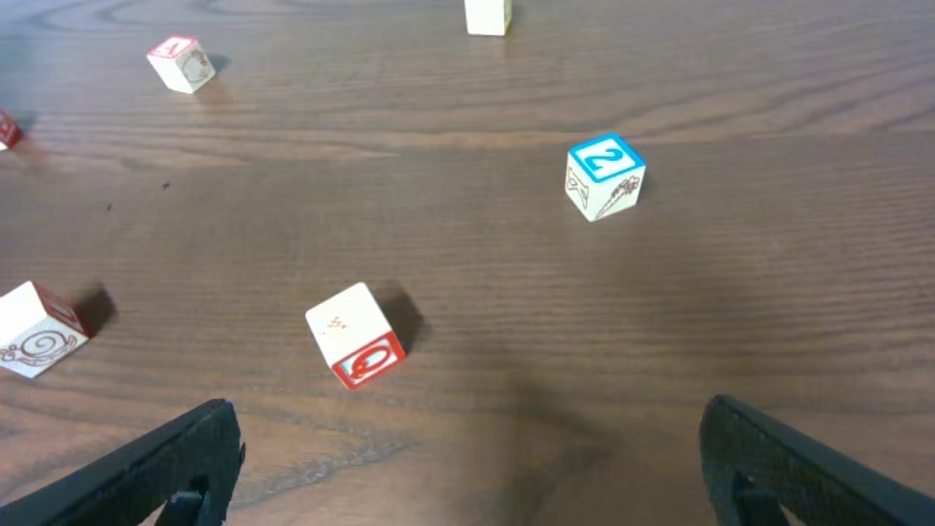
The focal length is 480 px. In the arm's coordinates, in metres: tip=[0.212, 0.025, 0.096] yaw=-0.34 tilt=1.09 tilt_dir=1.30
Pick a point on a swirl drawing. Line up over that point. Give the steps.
Swirl drawing: at (47, 345)
Spot straight below the gripper: (500, 523)
Error right in the image ≈ -0.220 m
Error up in the image ≈ 0.077 m
Image right, in the arm's axes = (cos(yaw), sin(yaw)) = (cos(-0.34), sin(-0.34)) = (0.943, -0.333)
Image up, in the arm's axes = (-sin(yaw), cos(yaw)) = (0.333, 0.943)
Move = error right · image right + error up · image up = -0.220 · (0.943, -0.333) + 0.077 · (0.333, 0.943) = (-0.182, 0.146) m
Goal = tip + move = (0.212, 0.025) + (-0.182, 0.146) = (0.030, 0.171) m
Distance to move = √((-0.182)² + 0.146²) = 0.233 m
Lined up already (within 0.02 m)? 0.233 ≥ 0.02, so no
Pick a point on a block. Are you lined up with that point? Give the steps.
Block: at (352, 330)
Spot straight below the gripper: (500, 523)
Error right in the image ≈ -0.059 m
Error up in the image ≈ 0.070 m
Image right, in the arm's axes = (cos(yaw), sin(yaw)) = (cos(-0.34), sin(-0.34)) = (0.943, -0.333)
Image up, in the arm's axes = (-sin(yaw), cos(yaw)) = (0.333, 0.943)
Move = error right · image right + error up · image up = -0.059 · (0.943, -0.333) + 0.070 · (0.333, 0.943) = (-0.032, 0.086) m
Goal = tip + move = (0.212, 0.025) + (-0.032, 0.086) = (0.180, 0.111) m
Distance to move = √((-0.032)² + 0.086²) = 0.092 m
Lined up (within 0.02 m)? 0.092 ≥ 0.02, so no
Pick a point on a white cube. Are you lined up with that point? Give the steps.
White cube: at (605, 173)
Spot straight below the gripper: (500, 523)
Error right in the image ≈ 0.061 m
Error up in the image ≈ 0.149 m
Image right, in the arm's axes = (cos(yaw), sin(yaw)) = (cos(-0.34), sin(-0.34)) = (0.943, -0.333)
Image up, in the arm's axes = (-sin(yaw), cos(yaw)) = (0.333, 0.943)
Move = error right · image right + error up · image up = 0.061 · (0.943, -0.333) + 0.149 · (0.333, 0.943) = (0.107, 0.120) m
Goal = tip + move = (0.212, 0.025) + (0.107, 0.120) = (0.319, 0.145) m
Distance to move = √(0.107² + 0.120²) = 0.161 m
Lined up (within 0.02 m)? 0.161 ≥ 0.02, so no
